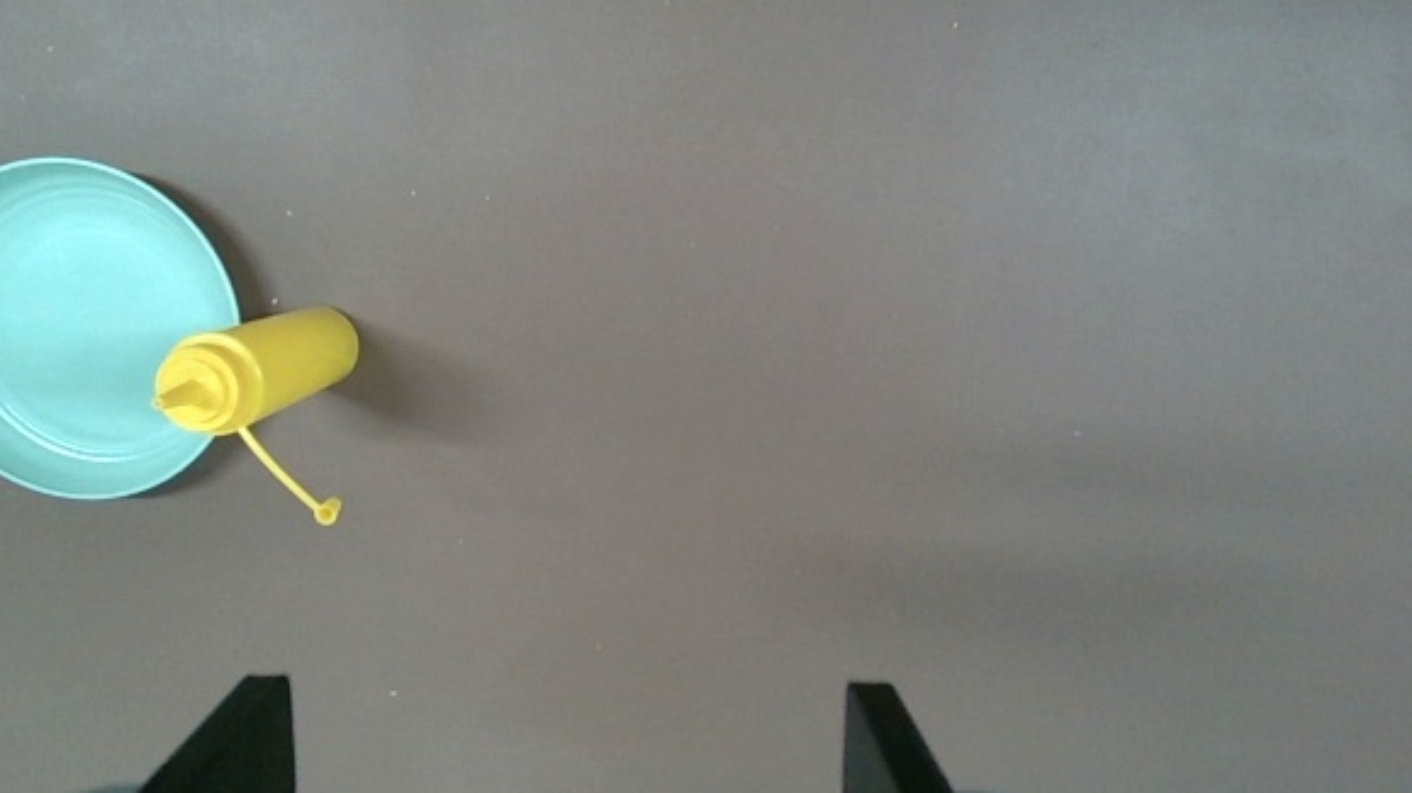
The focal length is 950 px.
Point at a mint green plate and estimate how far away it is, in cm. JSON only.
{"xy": [37, 319], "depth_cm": 55.5}
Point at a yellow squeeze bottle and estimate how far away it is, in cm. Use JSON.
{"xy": [269, 363], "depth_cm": 41.8}
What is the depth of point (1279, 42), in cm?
50.6
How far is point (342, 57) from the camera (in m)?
0.528
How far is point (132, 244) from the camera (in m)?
0.545
